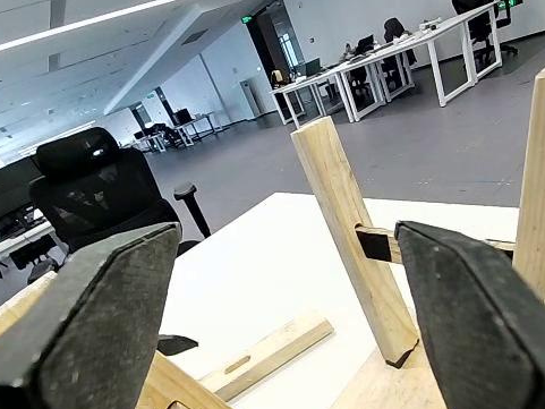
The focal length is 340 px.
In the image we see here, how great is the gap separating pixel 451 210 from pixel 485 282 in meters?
0.492

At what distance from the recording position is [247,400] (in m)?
0.352

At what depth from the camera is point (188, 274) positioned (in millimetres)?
697

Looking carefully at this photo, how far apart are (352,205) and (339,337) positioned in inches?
8.35

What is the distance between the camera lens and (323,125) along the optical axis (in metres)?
0.208

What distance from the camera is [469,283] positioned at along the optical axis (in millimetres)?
62

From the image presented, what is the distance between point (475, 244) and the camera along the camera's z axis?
69 millimetres

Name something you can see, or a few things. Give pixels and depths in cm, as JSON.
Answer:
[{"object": "black office chair", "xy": [101, 202], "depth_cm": 155.1}]

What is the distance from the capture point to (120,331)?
0.071 metres

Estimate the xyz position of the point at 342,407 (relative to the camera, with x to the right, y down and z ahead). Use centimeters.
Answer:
(5.6, 16.0, 26.7)

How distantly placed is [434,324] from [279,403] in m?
0.307

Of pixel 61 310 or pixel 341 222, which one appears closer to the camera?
pixel 61 310

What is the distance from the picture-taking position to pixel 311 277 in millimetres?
502

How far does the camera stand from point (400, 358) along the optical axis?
10.96 inches

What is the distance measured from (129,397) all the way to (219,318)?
463 mm

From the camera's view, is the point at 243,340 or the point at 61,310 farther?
the point at 243,340

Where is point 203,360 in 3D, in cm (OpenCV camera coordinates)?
(-8.8, 20.1, 44.4)
